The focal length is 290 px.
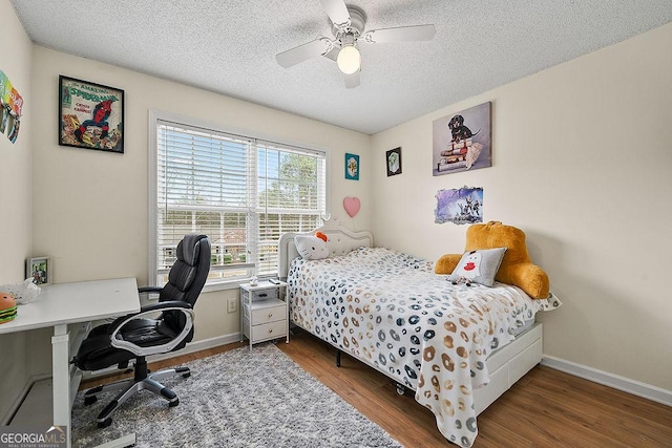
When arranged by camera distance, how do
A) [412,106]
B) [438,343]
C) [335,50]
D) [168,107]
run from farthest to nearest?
[412,106] > [168,107] > [335,50] > [438,343]

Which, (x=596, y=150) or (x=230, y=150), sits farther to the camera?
(x=230, y=150)

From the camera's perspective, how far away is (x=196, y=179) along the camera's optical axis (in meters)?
2.74

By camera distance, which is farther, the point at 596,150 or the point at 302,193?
the point at 302,193

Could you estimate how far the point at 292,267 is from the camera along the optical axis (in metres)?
3.10

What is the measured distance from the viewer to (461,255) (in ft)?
8.75

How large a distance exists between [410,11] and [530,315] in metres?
2.23

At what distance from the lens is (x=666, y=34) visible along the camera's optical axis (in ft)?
6.20

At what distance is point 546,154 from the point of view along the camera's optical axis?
242cm

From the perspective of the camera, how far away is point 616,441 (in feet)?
5.13

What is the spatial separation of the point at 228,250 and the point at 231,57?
1735 millimetres

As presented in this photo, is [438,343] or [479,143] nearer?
[438,343]

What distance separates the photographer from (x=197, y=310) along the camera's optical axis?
2711 mm

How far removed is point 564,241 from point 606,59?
4.53 ft

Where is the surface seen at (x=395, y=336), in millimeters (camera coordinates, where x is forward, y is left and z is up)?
(1814, -374, -709)

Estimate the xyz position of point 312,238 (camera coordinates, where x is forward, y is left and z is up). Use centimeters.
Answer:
(319, 26, -16)

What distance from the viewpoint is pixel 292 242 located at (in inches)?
128

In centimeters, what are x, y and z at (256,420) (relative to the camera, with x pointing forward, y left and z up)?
(174, 48, -119)

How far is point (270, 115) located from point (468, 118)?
2083mm

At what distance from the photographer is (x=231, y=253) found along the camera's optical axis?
2.95 meters

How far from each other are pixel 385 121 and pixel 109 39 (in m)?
2.69

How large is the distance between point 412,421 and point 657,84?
8.96ft

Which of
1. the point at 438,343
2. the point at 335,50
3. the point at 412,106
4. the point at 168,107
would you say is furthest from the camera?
the point at 412,106
